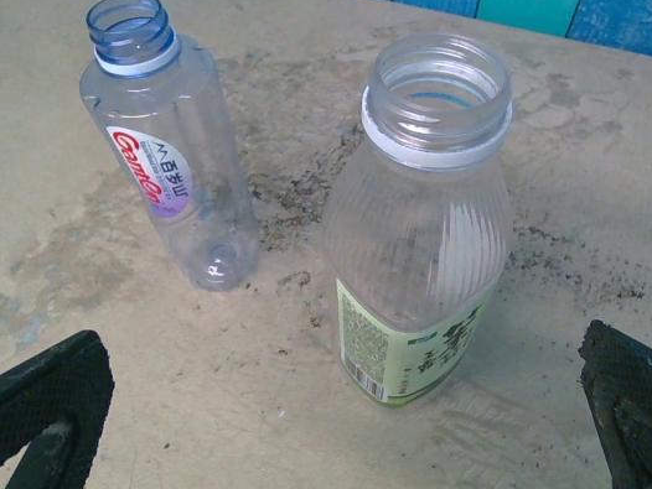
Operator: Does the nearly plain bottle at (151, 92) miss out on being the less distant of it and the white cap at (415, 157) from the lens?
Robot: Yes
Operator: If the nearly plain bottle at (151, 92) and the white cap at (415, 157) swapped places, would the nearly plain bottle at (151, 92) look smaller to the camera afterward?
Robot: No
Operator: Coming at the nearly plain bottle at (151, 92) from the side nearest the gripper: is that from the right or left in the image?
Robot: Right
